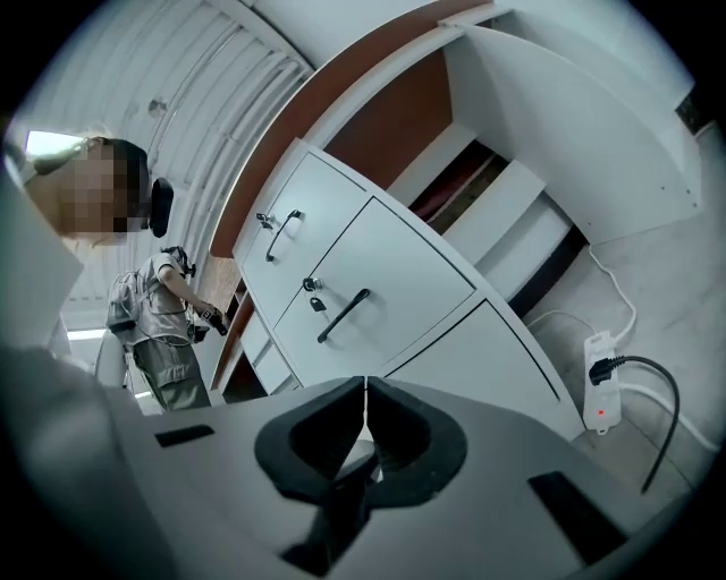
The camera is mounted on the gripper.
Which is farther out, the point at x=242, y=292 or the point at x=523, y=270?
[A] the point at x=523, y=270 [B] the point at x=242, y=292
B
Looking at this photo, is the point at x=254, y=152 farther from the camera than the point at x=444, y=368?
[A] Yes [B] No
A
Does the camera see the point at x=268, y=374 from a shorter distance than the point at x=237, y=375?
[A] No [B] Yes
B
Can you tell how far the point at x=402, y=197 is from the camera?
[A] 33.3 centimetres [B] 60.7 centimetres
B
